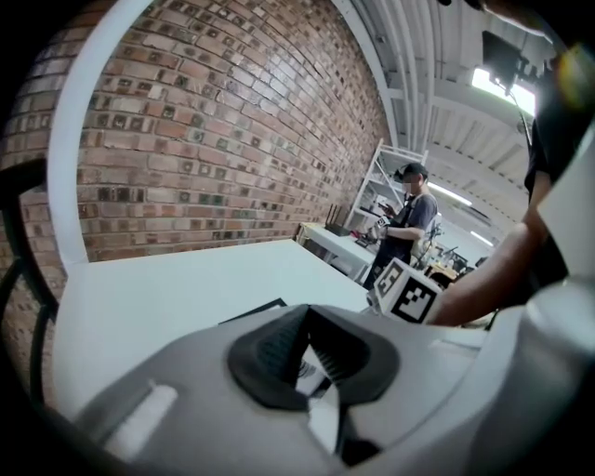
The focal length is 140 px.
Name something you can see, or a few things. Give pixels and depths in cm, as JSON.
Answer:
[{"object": "person", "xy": [409, 218], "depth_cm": 84.3}]

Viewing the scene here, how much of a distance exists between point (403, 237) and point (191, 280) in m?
1.138

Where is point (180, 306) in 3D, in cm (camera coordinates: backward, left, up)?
(-20.5, 23.0, -13.7)

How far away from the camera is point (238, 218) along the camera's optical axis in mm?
709

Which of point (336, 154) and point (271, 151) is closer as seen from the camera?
point (271, 151)

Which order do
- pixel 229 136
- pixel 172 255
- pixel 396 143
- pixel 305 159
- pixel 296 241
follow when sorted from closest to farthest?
pixel 172 255 < pixel 229 136 < pixel 305 159 < pixel 296 241 < pixel 396 143

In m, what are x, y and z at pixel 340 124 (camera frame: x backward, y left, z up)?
(-0.895, -0.315, 0.866)

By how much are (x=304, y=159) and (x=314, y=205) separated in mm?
415

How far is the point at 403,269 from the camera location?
15.7cm

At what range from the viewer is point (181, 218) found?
0.491 m

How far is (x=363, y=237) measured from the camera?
1.280 m

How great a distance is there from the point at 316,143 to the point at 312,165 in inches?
5.81

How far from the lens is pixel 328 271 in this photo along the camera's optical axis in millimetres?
556

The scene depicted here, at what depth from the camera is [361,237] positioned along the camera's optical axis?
1.304 m

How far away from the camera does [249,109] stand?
0.465 m

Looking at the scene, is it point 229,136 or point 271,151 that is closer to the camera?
point 229,136

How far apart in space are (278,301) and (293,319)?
0.835ft

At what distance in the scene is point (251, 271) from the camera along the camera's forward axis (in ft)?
1.281
